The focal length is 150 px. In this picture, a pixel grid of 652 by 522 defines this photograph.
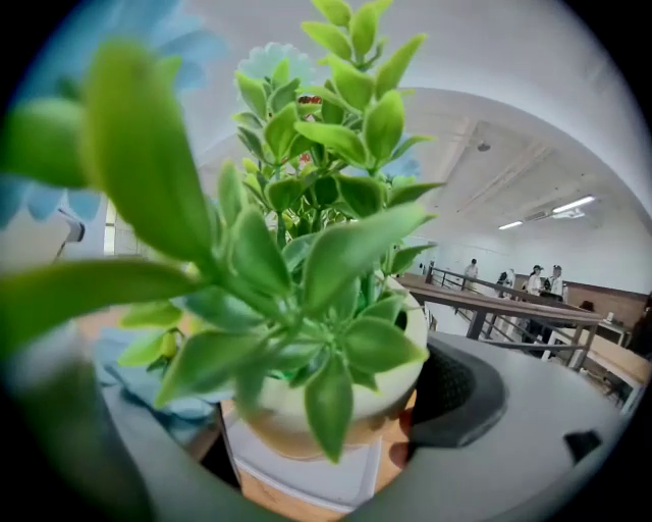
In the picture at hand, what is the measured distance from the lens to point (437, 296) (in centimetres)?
64.4

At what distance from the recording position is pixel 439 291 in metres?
0.65

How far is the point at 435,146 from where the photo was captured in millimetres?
2568

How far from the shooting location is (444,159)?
9.441 ft
